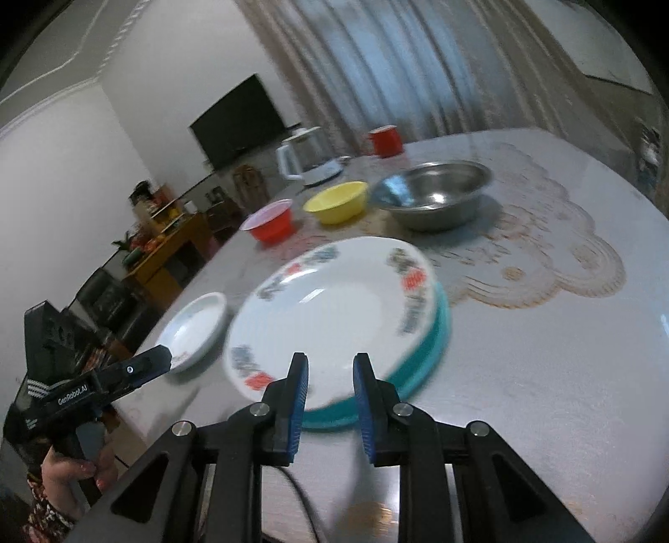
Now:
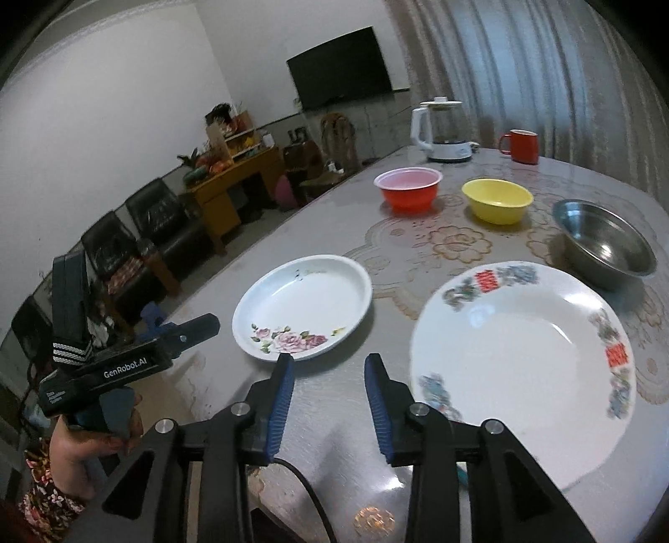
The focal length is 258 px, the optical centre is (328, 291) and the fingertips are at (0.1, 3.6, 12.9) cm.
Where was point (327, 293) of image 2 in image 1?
[203, 322]
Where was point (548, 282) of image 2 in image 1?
[345, 251]
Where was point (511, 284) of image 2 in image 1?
[313, 266]
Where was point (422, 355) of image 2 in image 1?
[237, 336]
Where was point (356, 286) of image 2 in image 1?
[217, 310]
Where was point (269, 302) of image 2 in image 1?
[175, 339]
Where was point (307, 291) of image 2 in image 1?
[195, 325]
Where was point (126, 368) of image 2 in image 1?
[73, 395]
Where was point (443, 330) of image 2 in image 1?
[255, 316]
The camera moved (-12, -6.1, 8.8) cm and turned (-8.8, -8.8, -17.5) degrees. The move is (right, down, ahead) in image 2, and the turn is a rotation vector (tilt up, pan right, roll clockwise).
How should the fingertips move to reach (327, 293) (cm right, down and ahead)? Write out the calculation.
Same point in image 1: (203, 322)
Lens distortion: too large to triangulate
Depth by eye ≈ 29.0 cm
Right of the camera = (x − centre x) × depth ÷ focal length = (327 − 328) × 29.0 ÷ 258 = -0.1 cm
Down from the camera = (y − centre y) × depth ÷ focal length = (293 − 291) × 29.0 ÷ 258 = 0.2 cm
Offset = (right, down, depth) − fingertips = (-0.1, 0.2, 29.0) − (0.1, 3.6, 12.9) = (-0.2, -3.4, 16.1) cm
Between the fingers? no
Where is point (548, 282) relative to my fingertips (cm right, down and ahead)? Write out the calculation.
Same point in image 1: (345, 251)
Lens distortion: too large to triangulate
Depth by eye ≈ 16.8 cm
Right of the camera ≈ 19.7 cm
Down from the camera ≈ -0.8 cm
Offset = (right, down, depth) − fingertips = (19.7, -0.8, 16.8) − (0.1, 3.6, 12.9) = (19.6, -4.4, 3.9) cm
Between the fingers? no
